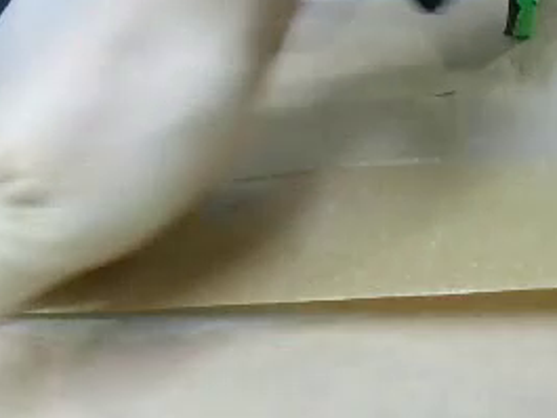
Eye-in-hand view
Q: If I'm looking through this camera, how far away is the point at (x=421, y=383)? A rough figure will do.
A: 17 cm.
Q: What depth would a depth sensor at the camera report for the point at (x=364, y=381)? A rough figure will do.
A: 17 cm.
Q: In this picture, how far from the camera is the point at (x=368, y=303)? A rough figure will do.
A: 18 cm.
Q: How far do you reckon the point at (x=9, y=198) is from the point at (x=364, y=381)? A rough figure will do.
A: 10 cm.
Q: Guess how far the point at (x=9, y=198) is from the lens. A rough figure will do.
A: 18 cm.
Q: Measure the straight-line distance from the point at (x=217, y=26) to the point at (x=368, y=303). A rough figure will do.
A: 8 cm.
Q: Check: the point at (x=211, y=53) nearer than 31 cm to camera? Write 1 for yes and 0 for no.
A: 1
